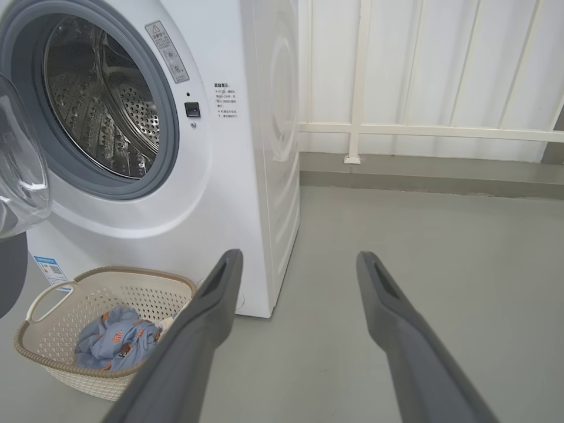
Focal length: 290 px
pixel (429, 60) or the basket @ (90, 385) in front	basket @ (90, 385)
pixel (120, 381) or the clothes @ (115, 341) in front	pixel (120, 381)
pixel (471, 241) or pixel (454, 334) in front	pixel (454, 334)
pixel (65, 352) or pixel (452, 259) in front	pixel (65, 352)
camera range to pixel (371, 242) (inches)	32.6
